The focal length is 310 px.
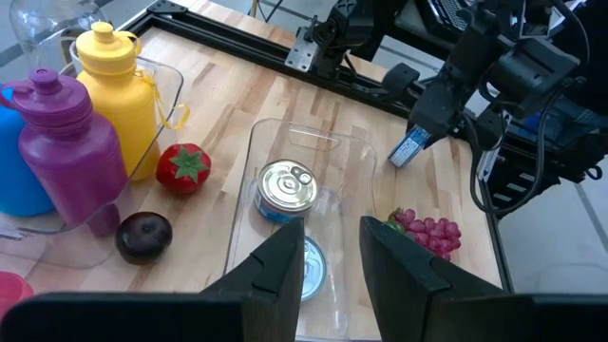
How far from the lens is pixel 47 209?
1.138 ft

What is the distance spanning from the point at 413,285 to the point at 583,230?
2609 mm

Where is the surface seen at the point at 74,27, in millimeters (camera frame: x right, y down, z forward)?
(-234, -148, 306)

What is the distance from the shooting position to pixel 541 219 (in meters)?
1.902

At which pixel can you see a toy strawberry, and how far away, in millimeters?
[185, 168], 378 millimeters

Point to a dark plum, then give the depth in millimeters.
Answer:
(142, 236), 320 millimeters

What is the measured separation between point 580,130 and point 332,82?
53.5 cm

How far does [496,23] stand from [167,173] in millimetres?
431

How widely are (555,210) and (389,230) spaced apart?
8.232 feet

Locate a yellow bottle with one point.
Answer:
(120, 95)

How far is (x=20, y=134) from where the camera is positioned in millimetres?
257

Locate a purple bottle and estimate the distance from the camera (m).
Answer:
[66, 142], 0.254 m

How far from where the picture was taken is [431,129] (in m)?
0.414

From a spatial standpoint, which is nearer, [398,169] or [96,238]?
[96,238]

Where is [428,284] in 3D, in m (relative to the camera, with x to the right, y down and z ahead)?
(0.025, 0.022, 0.062)

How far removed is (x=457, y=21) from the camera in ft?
2.921

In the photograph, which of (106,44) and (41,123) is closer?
(41,123)

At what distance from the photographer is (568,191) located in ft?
7.177

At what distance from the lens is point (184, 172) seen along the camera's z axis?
377mm

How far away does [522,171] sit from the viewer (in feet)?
2.286

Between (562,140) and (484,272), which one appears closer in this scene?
(484,272)
